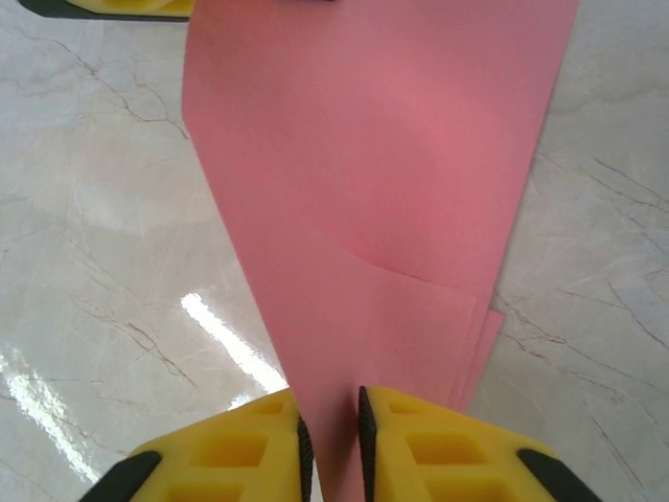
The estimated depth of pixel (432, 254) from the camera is 11.2 cm.
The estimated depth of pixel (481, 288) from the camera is 10.9 cm.
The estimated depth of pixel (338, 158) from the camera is 12.1 cm.
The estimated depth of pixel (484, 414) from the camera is 10.7 cm.
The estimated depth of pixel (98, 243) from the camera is 14.5 cm.
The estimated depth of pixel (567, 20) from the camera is 11.1 cm.
